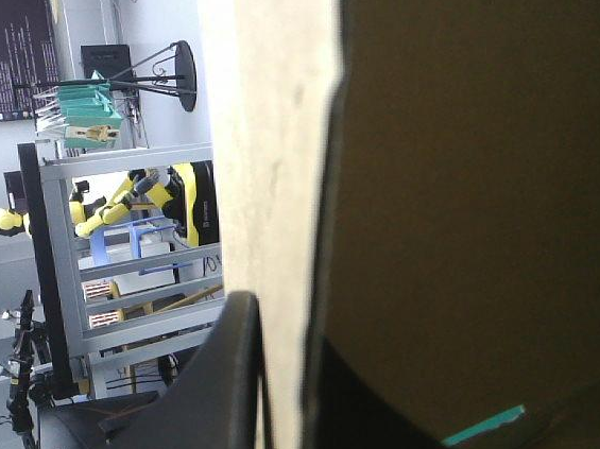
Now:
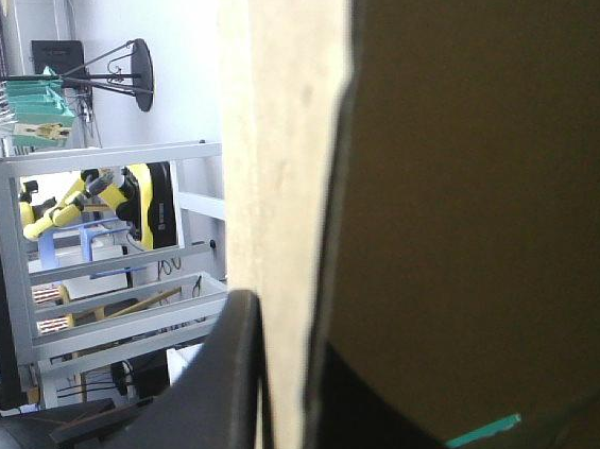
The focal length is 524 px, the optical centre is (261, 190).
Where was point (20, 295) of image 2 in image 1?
[71, 291]
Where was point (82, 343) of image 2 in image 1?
[131, 336]
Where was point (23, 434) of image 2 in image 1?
[74, 423]
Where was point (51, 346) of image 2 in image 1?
[101, 339]
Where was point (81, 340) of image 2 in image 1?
[130, 333]
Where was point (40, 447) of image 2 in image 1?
[91, 436]
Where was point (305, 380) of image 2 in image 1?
on the gripper
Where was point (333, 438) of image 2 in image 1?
on the gripper
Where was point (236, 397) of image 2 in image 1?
on the gripper
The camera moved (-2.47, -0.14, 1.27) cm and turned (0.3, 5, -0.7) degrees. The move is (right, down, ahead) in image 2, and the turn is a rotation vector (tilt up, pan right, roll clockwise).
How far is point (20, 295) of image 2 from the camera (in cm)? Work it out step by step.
In image 1: (71, 291)
Lens distortion: small
Corrected for the turn = (71, 291) rotated by (-0.3, -5, 0.7) degrees = (16, 295)
Parallax in x = 16 - 20 = -4 px, too small to triangulate
Depth ≈ 206.2 cm
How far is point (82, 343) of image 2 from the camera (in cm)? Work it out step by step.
In image 1: (131, 336)
Lens distortion: small
Corrected for the turn = (131, 336) rotated by (-0.3, -5, 0.7) degrees = (79, 341)
Parallax in x = 79 - 82 = -3 px, too small to triangulate
Depth ≈ 217.6 cm
